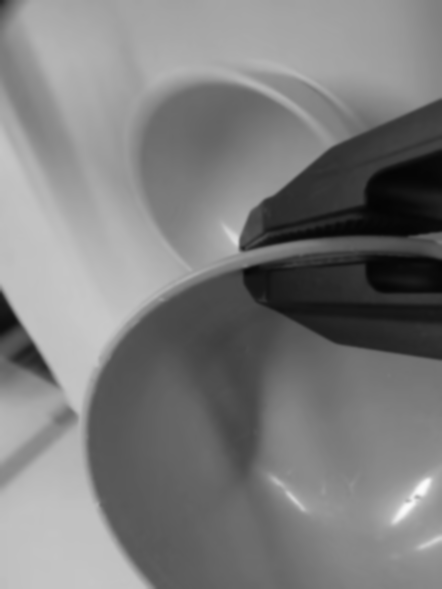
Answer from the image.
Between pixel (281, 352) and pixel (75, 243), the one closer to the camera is pixel (281, 352).
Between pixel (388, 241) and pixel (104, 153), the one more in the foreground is pixel (388, 241).
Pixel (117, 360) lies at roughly nine centimetres from the camera.
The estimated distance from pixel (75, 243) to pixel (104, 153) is fourteen centimetres.
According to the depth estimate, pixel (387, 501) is fourteen centimetres from the camera.
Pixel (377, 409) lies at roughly thirteen centimetres from the camera.
